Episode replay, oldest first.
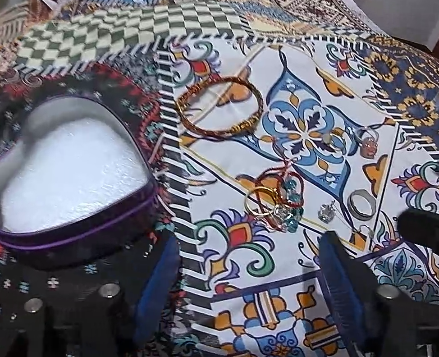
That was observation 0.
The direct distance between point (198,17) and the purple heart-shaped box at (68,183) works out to 8 inches.
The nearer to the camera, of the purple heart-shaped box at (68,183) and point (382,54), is the purple heart-shaped box at (68,183).
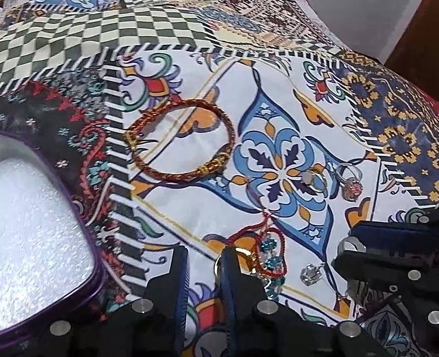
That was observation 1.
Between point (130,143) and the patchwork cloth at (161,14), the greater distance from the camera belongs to the patchwork cloth at (161,14).
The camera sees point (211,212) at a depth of 6 inches.
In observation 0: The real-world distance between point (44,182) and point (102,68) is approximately 5 inches.
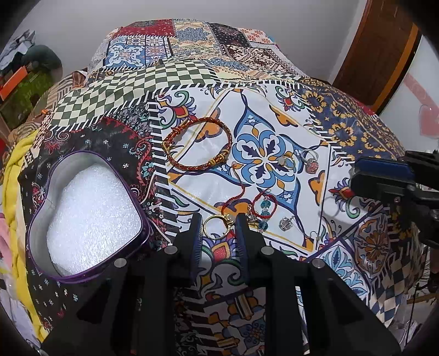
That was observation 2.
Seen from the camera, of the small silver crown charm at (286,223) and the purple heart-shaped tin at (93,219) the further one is the small silver crown charm.
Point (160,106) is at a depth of 6 inches.
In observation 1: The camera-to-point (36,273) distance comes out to 3 inches.
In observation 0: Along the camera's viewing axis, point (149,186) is 5 inches out.
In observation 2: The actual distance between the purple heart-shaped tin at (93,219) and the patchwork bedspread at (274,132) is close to 7 inches.
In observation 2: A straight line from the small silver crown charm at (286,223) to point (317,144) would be 5 inches long.
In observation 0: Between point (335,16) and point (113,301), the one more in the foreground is point (113,301).
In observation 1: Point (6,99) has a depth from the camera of 6 inches.
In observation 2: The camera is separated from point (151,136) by 6 inches.
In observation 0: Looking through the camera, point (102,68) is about 9 inches away.
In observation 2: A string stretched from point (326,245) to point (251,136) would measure 5 inches.
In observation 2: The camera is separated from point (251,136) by 7 inches.
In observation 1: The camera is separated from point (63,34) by 7 inches.
